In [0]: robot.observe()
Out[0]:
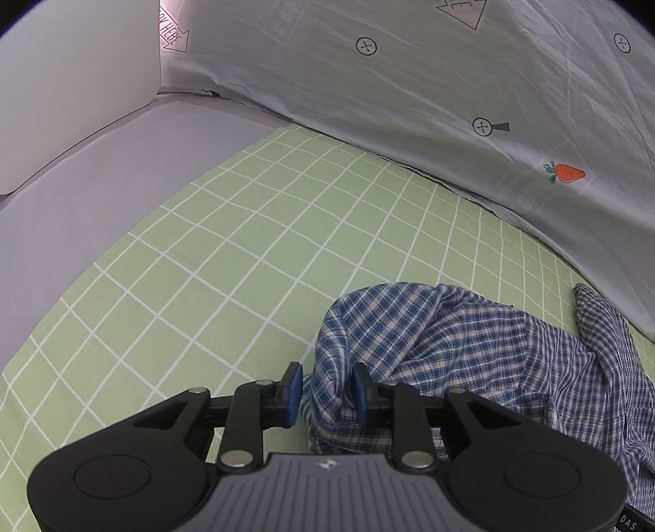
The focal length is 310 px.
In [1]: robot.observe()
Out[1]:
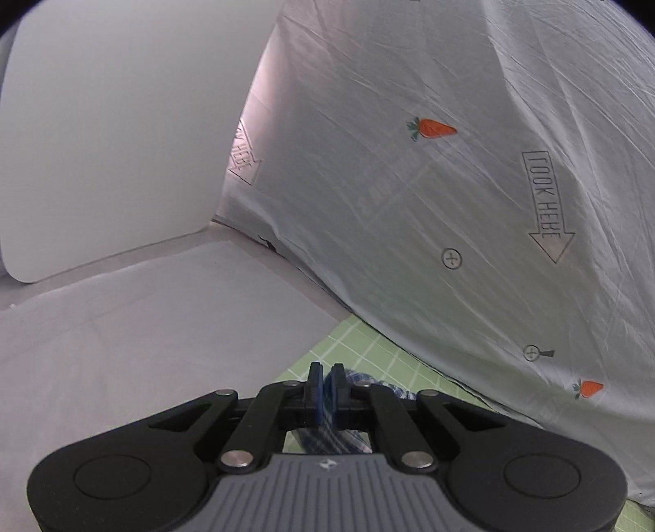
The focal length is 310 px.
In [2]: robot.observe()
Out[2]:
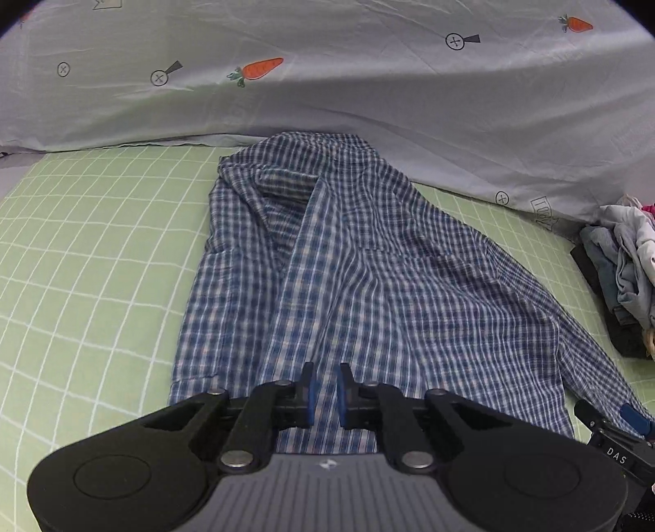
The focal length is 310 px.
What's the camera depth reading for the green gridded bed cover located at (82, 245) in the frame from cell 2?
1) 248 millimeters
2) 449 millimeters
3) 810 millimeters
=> 1
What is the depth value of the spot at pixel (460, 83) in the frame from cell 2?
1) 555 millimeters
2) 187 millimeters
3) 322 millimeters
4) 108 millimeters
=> 3
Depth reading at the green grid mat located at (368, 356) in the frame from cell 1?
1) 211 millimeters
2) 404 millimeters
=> 2
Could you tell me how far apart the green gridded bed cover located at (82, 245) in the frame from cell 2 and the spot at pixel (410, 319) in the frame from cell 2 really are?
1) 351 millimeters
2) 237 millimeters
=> 1
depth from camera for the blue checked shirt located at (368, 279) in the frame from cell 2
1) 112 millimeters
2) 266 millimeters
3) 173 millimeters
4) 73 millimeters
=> 2
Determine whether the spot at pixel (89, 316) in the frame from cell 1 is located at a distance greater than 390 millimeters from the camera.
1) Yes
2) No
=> 2
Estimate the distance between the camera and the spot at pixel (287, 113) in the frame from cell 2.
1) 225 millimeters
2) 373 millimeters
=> 2
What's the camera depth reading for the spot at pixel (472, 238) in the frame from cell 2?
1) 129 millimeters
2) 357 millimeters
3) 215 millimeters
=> 2
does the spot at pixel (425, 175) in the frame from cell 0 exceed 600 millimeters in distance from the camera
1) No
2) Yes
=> 1
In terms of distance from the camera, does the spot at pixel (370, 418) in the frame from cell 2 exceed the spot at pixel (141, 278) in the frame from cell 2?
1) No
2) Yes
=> 1
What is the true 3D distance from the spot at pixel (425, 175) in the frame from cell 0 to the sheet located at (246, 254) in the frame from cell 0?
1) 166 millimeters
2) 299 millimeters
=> 2
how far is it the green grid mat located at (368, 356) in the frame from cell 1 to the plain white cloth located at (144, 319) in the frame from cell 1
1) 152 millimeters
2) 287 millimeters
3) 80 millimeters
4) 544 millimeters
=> 2
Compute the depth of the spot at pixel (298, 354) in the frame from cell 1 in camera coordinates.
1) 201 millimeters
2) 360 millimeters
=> 2
